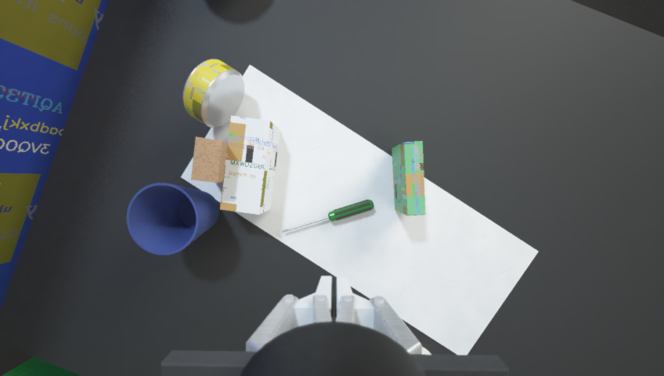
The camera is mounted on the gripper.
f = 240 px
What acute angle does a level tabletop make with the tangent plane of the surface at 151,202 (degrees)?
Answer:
80
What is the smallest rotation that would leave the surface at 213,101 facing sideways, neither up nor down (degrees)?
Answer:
1
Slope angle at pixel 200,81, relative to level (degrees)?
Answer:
3
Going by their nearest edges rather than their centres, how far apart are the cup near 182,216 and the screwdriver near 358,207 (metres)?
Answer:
0.102
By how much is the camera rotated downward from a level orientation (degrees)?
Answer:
88
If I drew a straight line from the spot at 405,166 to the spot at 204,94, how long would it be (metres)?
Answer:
0.262
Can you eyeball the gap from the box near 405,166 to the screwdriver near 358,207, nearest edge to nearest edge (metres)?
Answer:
0.033
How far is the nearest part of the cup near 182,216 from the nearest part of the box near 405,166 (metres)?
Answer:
0.262
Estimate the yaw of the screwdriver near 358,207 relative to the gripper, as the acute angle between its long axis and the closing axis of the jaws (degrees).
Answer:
18
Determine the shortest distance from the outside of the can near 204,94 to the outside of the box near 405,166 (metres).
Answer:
0.235
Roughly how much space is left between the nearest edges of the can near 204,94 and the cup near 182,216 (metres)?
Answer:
0.088
